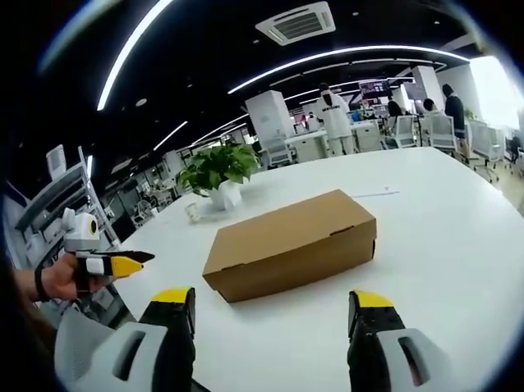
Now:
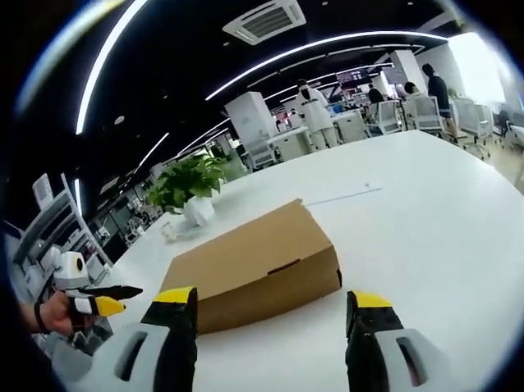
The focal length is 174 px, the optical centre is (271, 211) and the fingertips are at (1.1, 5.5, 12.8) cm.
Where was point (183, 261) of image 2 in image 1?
[227, 233]
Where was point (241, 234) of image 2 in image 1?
[282, 213]
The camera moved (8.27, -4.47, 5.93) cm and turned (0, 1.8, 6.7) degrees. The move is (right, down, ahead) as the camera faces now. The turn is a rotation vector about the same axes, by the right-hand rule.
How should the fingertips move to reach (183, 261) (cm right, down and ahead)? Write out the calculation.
In image 1: (227, 233)
Lens distortion: too large to triangulate
Depth ≈ 30.3 cm
Right of the camera ≈ -17.5 cm
Down from the camera ≈ 9.8 cm
Offset = (right, down, depth) - fingertips = (-17.5, 9.8, 30.3) - (1.1, 5.5, 12.8) = (-18.6, 4.3, 17.5) cm
Between the fingers? no
